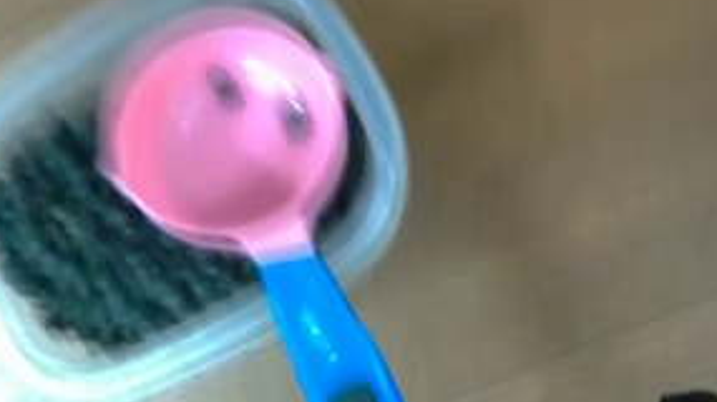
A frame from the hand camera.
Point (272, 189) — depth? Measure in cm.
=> 24.6 centimetres
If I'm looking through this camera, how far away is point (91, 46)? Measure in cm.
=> 27.1 centimetres
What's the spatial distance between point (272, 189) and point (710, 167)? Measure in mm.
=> 158 millimetres
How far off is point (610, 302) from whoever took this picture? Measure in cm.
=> 30.4 centimetres
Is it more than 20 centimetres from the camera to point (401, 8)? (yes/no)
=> yes
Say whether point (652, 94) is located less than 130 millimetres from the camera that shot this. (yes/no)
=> no
